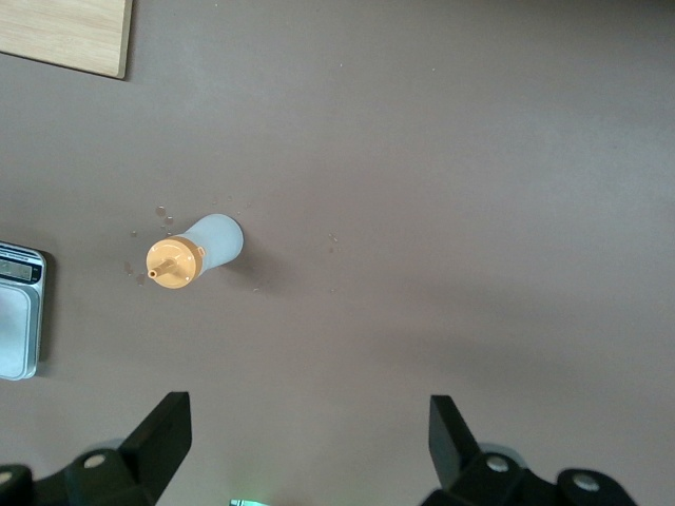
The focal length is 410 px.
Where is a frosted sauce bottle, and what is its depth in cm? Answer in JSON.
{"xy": [212, 242], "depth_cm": 47.4}
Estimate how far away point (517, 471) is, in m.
0.102
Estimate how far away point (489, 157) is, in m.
0.546
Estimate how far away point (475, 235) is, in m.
0.569
